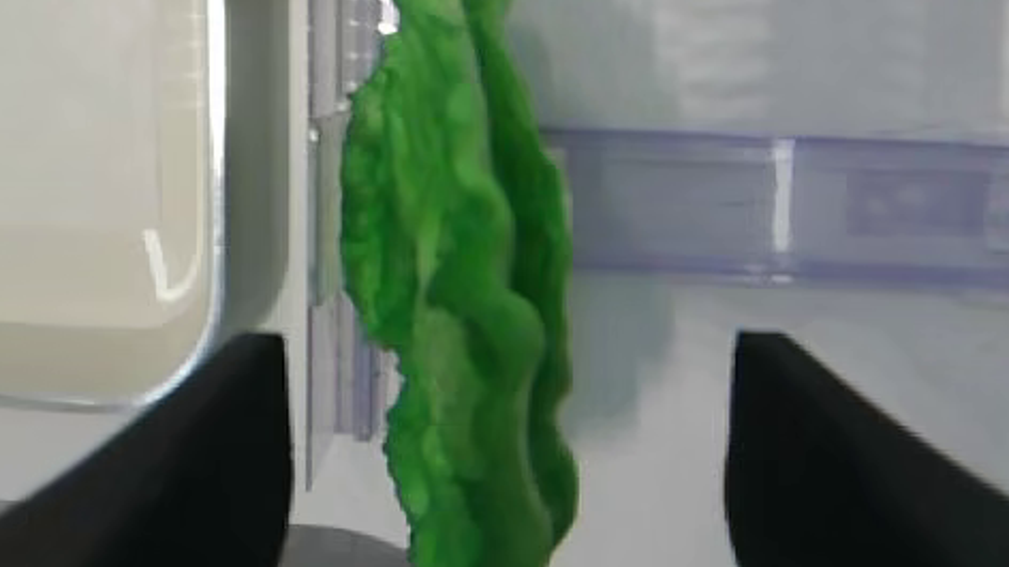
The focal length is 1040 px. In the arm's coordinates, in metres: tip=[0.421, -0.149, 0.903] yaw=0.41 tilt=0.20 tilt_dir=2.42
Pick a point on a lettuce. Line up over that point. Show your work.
Lettuce: at (462, 414)
Going straight down, the gripper lands at: (524, 310)
Offset right in the image ≈ -0.008 m
Offset up in the image ≈ -0.014 m
Image right, in the arm's axes = (cos(yaw), sin(yaw)) = (cos(0.41), sin(0.41)) = (0.917, 0.399)
Image up, in the arm's axes = (-sin(yaw), cos(yaw)) = (-0.399, 0.917)
Move = offset right × image right + offset up × image up = -0.008 × (0.917, 0.399) + (-0.014) × (-0.399, 0.917) = (-0.002, -0.016) m
Goal = tip + move = (0.421, -0.149) + (-0.002, -0.016) = (0.419, -0.165) m
Length of the move = √((-0.002)² + (-0.016)²) = 0.016 m
Lined up already (within 0.02 m)? 0.016 < 0.02, so yes
